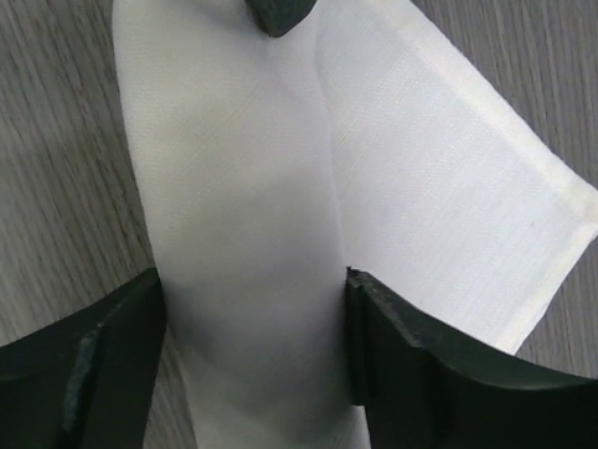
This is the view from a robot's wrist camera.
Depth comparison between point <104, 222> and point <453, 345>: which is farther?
point <104, 222>
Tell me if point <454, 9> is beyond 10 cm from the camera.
Yes
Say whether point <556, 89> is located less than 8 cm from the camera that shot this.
No
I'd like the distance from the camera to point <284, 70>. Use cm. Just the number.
13.5
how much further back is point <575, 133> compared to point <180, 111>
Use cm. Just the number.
7.6
